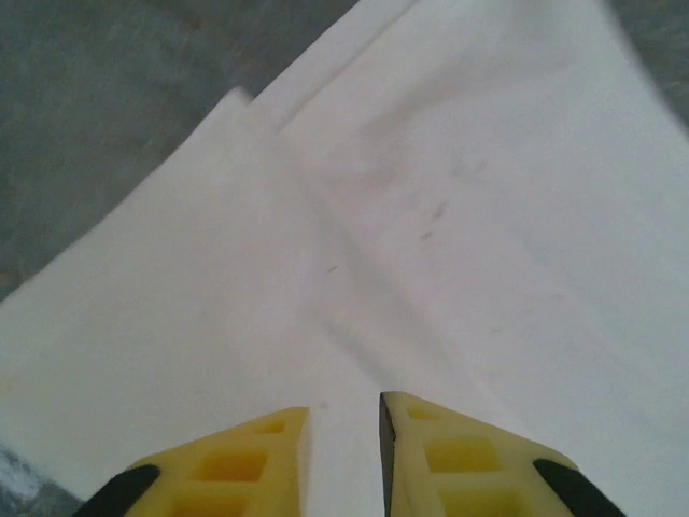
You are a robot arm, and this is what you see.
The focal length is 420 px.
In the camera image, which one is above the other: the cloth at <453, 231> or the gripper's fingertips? the cloth at <453, 231>
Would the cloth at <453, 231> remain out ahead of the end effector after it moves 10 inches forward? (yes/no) no
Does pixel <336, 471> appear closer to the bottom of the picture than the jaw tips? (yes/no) yes
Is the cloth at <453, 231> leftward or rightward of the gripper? right
